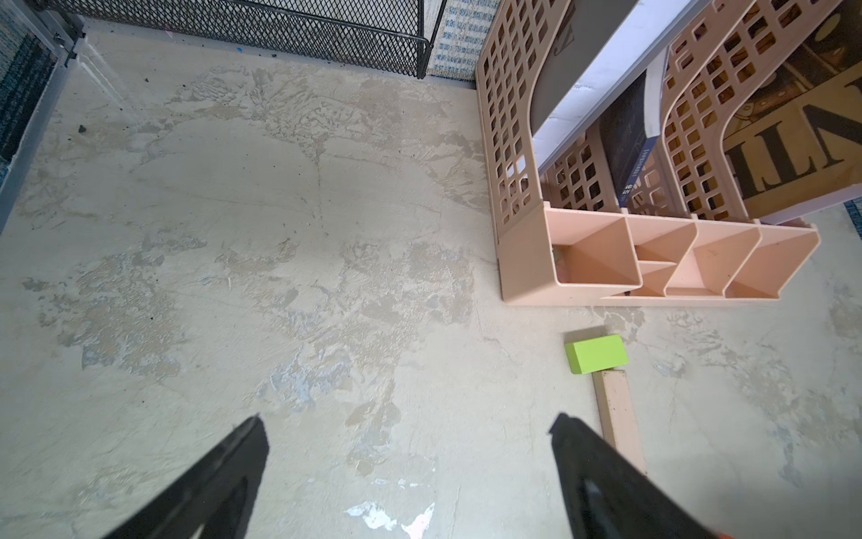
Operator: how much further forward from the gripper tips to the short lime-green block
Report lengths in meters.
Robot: 0.177
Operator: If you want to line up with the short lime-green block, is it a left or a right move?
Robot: right
